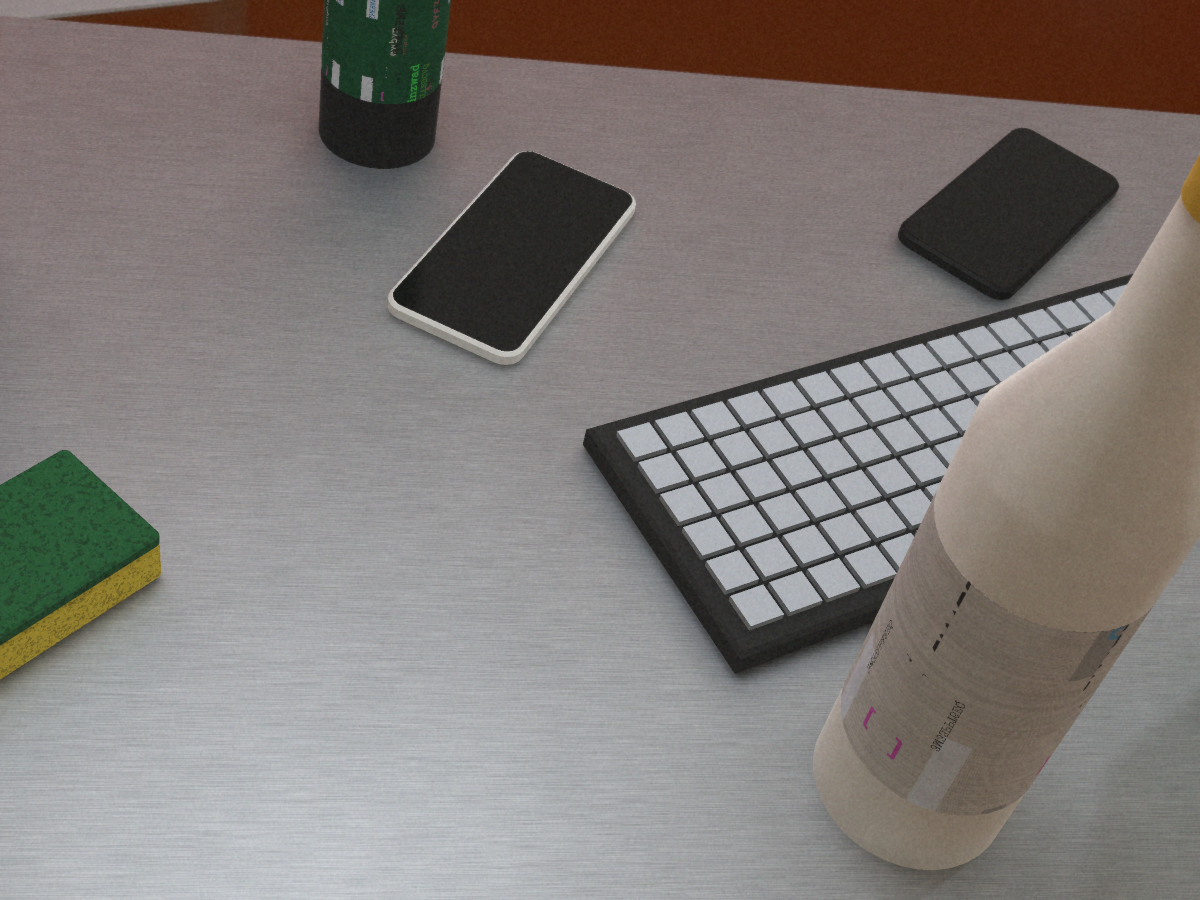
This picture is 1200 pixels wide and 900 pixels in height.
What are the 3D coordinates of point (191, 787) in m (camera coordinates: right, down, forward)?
(-0.144, 0.119, 0.580)

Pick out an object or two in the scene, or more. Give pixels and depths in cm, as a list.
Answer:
- phone [1008, 213]: 87.5 cm

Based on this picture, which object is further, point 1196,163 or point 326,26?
point 326,26

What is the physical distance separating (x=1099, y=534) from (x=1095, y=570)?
0.013m

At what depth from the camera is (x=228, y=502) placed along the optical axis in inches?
26.30

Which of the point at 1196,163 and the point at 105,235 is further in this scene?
the point at 105,235

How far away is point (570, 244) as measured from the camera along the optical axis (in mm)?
799

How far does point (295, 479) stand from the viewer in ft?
2.237

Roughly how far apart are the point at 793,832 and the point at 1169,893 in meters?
0.145

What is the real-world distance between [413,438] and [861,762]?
0.796 ft

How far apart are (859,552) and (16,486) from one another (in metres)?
0.337

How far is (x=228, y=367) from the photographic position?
0.718 metres

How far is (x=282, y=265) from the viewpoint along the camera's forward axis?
2.518ft

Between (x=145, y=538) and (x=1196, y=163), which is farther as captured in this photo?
(x=145, y=538)

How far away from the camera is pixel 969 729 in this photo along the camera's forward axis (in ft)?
1.771

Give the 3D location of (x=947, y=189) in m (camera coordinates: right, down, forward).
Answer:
(0.187, -0.140, 0.881)

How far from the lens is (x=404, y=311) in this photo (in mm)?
750

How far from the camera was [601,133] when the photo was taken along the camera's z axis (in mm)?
877
